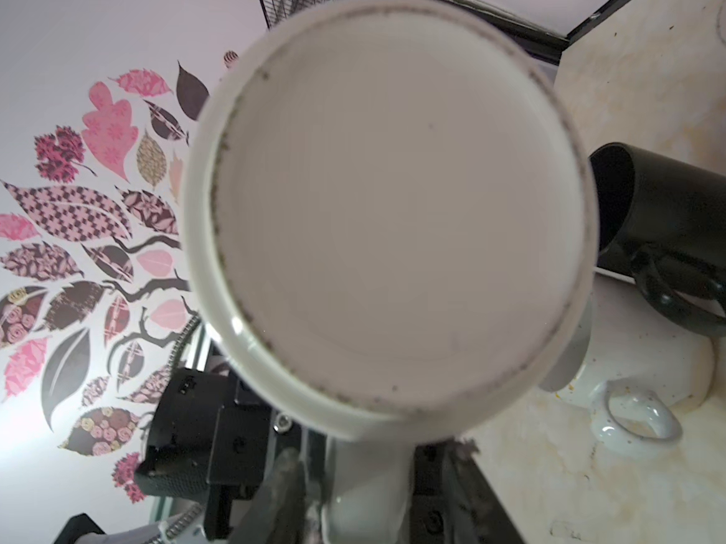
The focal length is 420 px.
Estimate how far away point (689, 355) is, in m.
0.264
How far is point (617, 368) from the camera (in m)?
0.258
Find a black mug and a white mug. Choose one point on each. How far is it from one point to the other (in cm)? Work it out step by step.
Black mug: at (688, 224), depth ≈ 25.3 cm
White mug: at (634, 361), depth ≈ 25.8 cm
Gap across the image ≈ 8.5 cm
Depth gap = 25.8 - 25.3 = 0.5 cm
Distance = √(gap across the image² + depth gap²) = √(8.5² + 0.5²) = 8.5 cm
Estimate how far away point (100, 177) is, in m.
0.677
